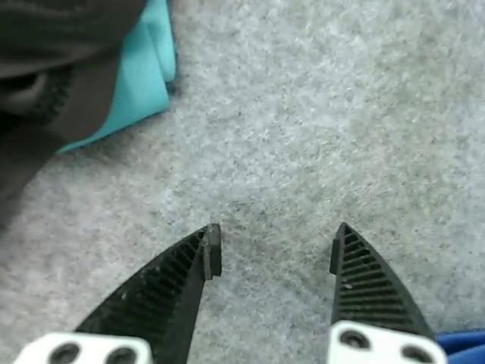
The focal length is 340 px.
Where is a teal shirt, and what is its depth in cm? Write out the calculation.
Pixel: (140, 83)
Endpoints: (117, 78), (167, 107)
Size in the image = √((167 − 117)² + (107 − 78)²) = 58 px
Real size ≈ 1.8 cm
Distance = focal length × real size / size in the image = 340 × 1.8 / 58 = 10.6 cm
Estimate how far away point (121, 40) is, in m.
0.090
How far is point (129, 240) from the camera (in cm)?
12.8
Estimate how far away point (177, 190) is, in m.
0.127
